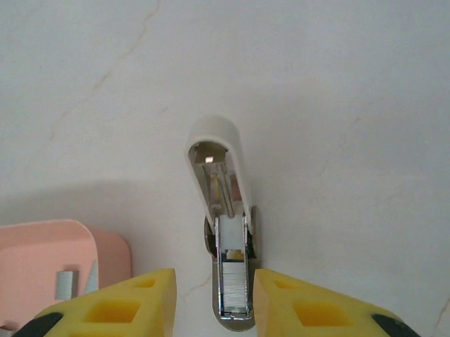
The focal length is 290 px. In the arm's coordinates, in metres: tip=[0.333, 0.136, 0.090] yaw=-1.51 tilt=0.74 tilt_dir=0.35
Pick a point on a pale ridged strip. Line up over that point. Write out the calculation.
Pale ridged strip: pixel (233, 286)
Where the gripper would land: (243, 269)
Gap right in the picture ~ -0.005 m
Gap up in the picture ~ -0.008 m
Picture right, in the arm's axes = (cos(yaw), sin(yaw)) = (cos(-1.51), sin(-1.51)) = (0.061, -0.998)
Picture up, in the arm's axes = (-sin(yaw), cos(yaw)) = (0.998, 0.061)
Move = gap right * picture right + gap up * picture up = -0.005 * (0.061, -0.998) + (-0.008) * (0.998, 0.061) = (-0.008, 0.005) m
Target = tip + move = (0.333, 0.136) + (-0.008, 0.005) = (0.325, 0.141) m
Length of the move = sqrt((-0.008)**2 + 0.005**2) = 0.009 m
Lined up before moving (within 0.02 m)? 0.009 < 0.02, so yes
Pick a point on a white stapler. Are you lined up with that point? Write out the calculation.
White stapler: pixel (227, 193)
Where the gripper would land: (243, 269)
Gap right in the picture ~ -0.004 m
Gap up in the picture ~ 0.036 m
Picture right, in the arm's axes = (cos(yaw), sin(yaw)) = (cos(-1.51), sin(-1.51)) = (0.061, -0.998)
Picture up, in the arm's axes = (-sin(yaw), cos(yaw)) = (0.998, 0.061)
Move = gap right * picture right + gap up * picture up = -0.004 * (0.061, -0.998) + 0.036 * (0.998, 0.061) = (0.036, 0.006) m
Target = tip + move = (0.333, 0.136) + (0.036, 0.006) = (0.369, 0.142) m
Length of the move = sqrt(0.036**2 + 0.006**2) = 0.036 m
Lined up (within 0.02 m)? 0.036 >= 0.02, so no
